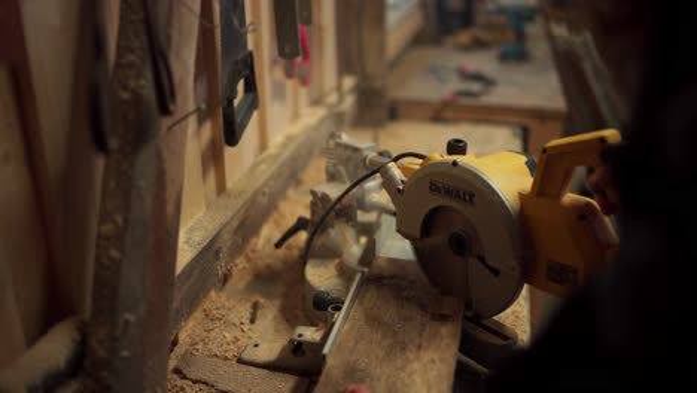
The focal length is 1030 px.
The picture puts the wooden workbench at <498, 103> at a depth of 3.09 m.
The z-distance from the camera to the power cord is 1.93 m.
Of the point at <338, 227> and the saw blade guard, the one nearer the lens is the saw blade guard.
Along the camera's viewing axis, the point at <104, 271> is 1.51 m out.
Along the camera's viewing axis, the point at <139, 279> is 1.52 m out.
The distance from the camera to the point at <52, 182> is 1.55 m.
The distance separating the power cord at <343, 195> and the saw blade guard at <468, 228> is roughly 0.31 m.
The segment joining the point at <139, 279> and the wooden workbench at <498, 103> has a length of 1.79 m.
